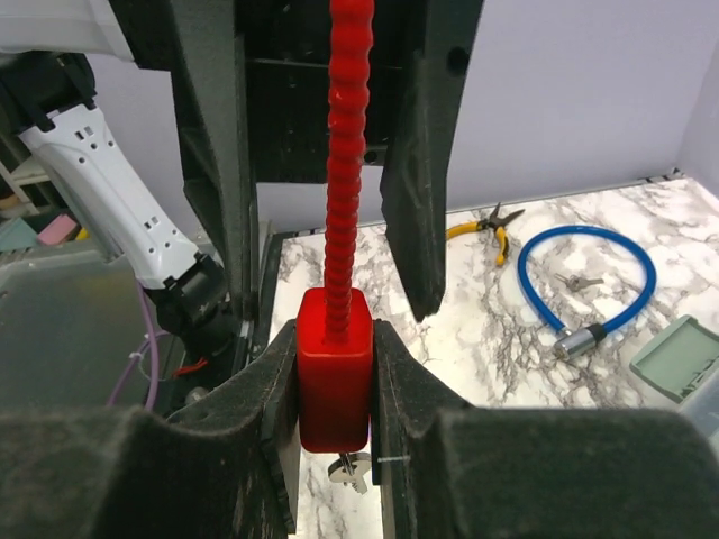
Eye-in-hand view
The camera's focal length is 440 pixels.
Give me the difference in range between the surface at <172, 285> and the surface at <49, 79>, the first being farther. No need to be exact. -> roughly 12cm
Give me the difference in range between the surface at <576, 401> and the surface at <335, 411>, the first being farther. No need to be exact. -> roughly 36cm
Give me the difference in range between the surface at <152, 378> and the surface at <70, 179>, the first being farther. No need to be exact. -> roughly 13cm
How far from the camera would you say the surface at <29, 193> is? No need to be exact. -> roughly 245cm
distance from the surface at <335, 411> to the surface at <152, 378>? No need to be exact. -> roughly 52cm
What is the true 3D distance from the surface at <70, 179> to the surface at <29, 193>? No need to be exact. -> roughly 261cm
